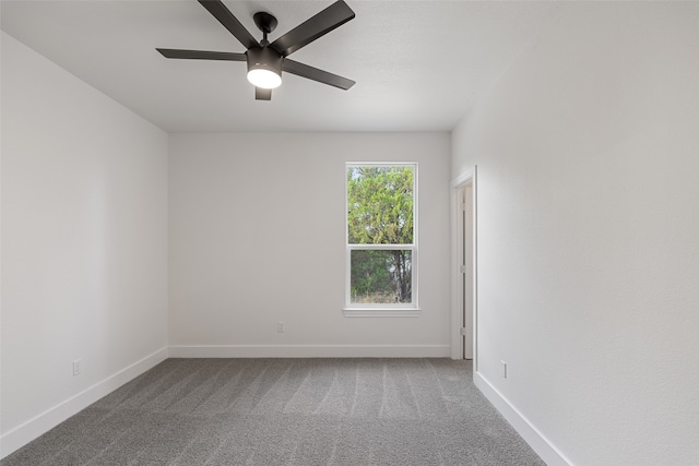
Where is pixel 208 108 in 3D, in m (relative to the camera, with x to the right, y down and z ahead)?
(-1.36, -1.20, 3.55)

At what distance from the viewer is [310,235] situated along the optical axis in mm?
4332

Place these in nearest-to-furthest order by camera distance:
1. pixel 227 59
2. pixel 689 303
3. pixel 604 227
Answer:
pixel 689 303 → pixel 604 227 → pixel 227 59

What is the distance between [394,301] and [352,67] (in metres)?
2.74

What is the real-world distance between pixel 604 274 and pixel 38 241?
3.44 m

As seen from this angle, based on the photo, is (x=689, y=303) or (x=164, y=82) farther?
(x=164, y=82)

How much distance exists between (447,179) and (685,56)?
119 inches

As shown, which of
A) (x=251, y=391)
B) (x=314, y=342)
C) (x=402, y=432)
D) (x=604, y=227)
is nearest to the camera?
(x=604, y=227)

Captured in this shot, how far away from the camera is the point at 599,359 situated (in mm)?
1723

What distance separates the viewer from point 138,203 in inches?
149

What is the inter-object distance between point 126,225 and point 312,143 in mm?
2135

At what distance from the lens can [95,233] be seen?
314 cm

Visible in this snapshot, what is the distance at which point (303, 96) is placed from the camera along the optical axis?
3256mm

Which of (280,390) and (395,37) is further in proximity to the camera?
(280,390)

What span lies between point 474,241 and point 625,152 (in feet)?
6.32

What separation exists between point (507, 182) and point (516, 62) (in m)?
0.83

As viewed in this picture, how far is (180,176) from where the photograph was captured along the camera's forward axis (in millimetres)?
4355

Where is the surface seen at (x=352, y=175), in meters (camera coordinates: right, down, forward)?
(0.03, -0.70, 4.45)

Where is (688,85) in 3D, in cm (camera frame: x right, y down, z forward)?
(119, -52, 129)

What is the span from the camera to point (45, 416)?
2576mm

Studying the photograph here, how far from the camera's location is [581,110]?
1854mm

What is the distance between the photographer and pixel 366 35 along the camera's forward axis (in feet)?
7.43
